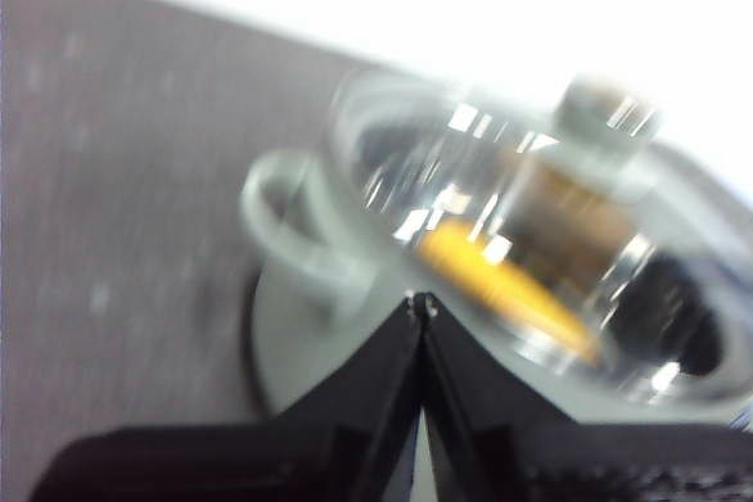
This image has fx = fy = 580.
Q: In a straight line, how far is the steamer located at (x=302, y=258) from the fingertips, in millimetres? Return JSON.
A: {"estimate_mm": 87}
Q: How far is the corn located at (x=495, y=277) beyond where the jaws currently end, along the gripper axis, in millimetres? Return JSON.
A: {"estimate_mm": 165}
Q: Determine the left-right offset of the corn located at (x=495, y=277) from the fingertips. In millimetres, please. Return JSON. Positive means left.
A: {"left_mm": -40}
